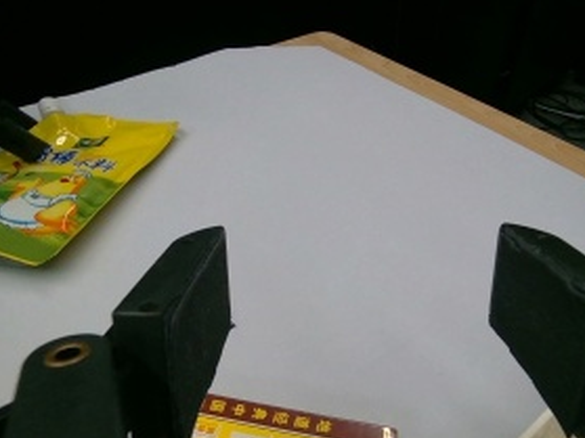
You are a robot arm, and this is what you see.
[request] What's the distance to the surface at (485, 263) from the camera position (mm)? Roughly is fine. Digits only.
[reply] 323
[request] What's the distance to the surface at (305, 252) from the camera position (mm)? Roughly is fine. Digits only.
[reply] 338
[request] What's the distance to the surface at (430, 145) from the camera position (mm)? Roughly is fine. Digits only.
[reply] 437
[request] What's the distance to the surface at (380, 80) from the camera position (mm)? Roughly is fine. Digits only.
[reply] 540
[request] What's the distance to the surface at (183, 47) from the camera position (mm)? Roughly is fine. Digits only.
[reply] 1111
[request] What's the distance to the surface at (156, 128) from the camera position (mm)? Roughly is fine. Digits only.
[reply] 448
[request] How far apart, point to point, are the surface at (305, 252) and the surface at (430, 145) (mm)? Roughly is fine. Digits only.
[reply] 186
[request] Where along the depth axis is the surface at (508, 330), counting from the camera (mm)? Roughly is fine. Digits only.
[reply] 89
